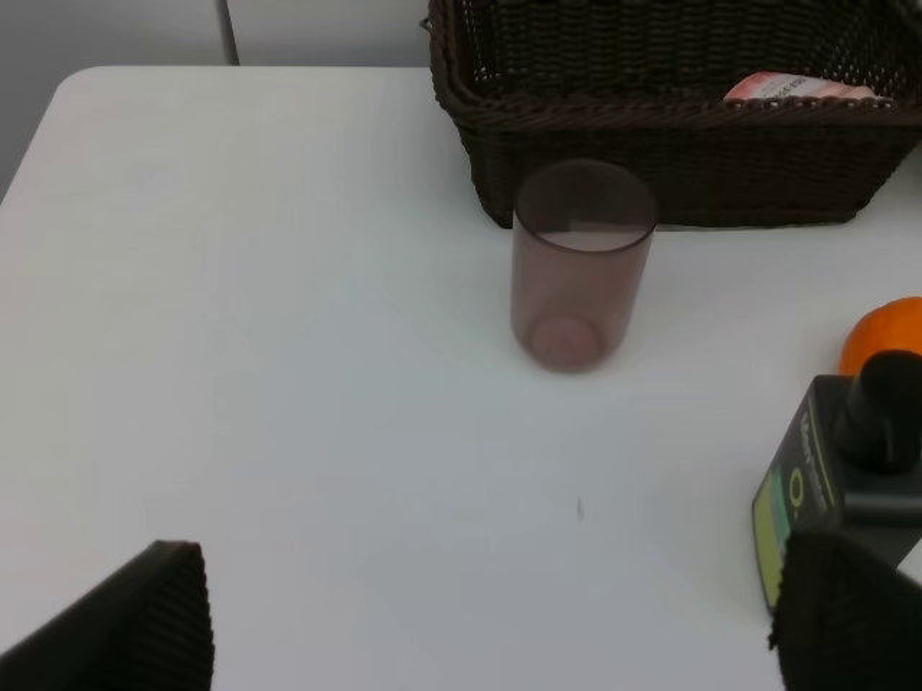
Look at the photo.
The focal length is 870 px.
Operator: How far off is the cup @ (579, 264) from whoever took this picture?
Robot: 39.8 centimetres
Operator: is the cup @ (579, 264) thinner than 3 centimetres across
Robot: no
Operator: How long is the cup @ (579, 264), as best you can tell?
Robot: 11.0 centimetres
